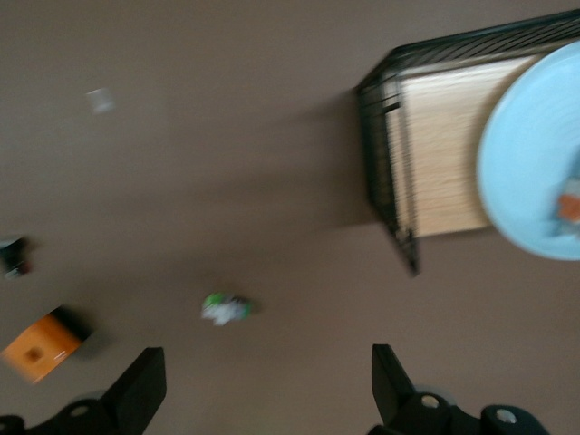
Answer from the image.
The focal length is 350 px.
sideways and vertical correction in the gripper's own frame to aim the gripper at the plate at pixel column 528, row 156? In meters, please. Move 0.215 m right and 0.106 m up.
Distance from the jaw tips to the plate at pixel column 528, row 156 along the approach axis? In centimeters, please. 14.9 cm forward.
